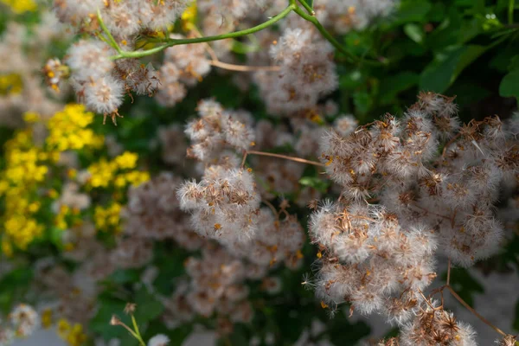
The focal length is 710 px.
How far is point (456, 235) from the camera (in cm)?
28.6
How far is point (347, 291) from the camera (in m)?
0.271
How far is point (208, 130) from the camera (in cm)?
31.9
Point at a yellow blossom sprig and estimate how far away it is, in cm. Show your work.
Position in the image: (117, 172)
Edges: (90, 175), (147, 172)
Size in the image = √((147 − 90)² + (175 − 172)²) = 57 px
True size ≈ 3.4 cm
Depth = focal length × true size ÷ size in the image = 710 × 3.4 ÷ 57 = 42.4 cm
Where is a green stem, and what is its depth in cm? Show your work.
Position in the image: (207, 38)
Edges: (113, 59), (295, 7)
Size in the image = √((295 − 113)² + (59 − 7)²) = 189 px
True size ≈ 7.7 cm
Depth = focal length × true size ÷ size in the image = 710 × 7.7 ÷ 189 = 28.9 cm
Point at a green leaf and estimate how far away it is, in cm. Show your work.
Position in the image: (448, 67)
Edges: (419, 87), (490, 46)
Size in the image = √((490 − 419)² + (87 − 46)²) = 82 px
True size ≈ 3.8 cm
Depth = focal length × true size ÷ size in the image = 710 × 3.8 ÷ 82 = 32.9 cm
